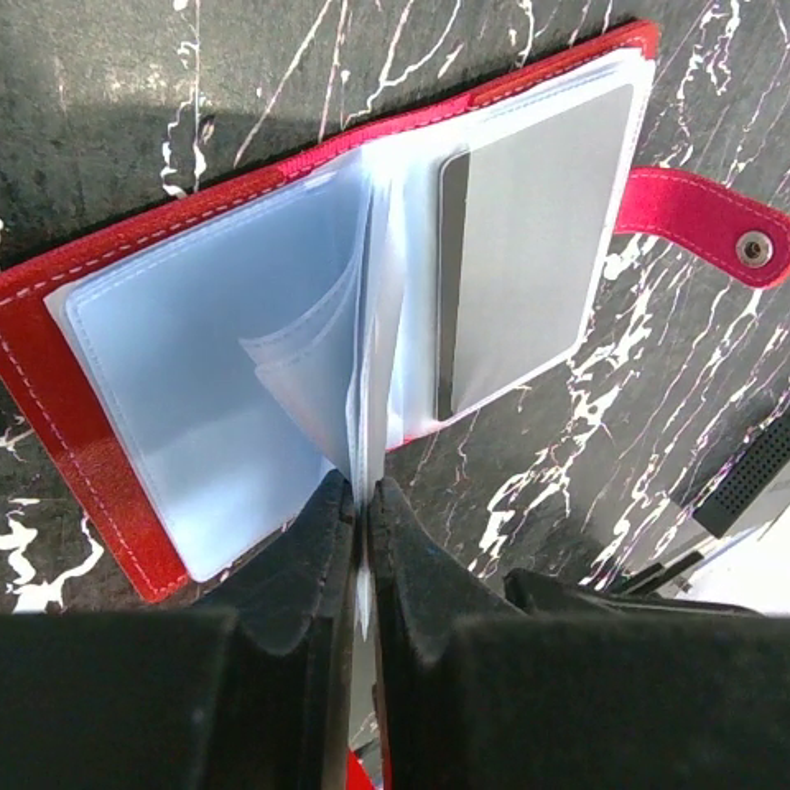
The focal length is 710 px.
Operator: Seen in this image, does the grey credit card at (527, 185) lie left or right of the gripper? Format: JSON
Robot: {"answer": "right"}
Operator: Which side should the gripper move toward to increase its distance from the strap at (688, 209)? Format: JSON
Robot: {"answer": "left"}
